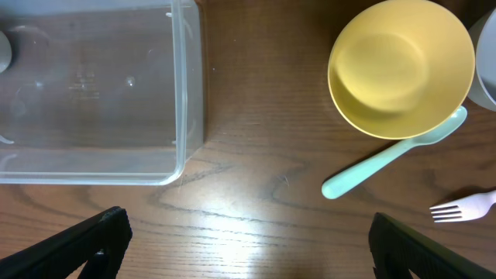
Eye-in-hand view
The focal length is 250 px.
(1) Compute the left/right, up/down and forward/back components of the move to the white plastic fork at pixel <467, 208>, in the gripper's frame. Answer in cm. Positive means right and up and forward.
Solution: [+23, -10, +13]
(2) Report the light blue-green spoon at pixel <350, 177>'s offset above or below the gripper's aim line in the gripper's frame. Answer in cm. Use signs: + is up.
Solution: -8
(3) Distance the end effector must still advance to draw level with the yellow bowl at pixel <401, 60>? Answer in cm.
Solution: 19
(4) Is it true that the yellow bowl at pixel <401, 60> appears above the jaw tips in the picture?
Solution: yes
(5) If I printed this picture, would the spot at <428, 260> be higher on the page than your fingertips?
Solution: no
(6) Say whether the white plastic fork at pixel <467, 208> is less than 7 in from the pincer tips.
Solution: no
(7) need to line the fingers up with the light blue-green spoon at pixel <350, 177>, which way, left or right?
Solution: right
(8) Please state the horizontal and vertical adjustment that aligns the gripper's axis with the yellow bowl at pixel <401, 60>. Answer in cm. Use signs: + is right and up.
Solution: [+16, +4]
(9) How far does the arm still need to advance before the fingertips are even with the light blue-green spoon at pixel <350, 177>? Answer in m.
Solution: 0.16
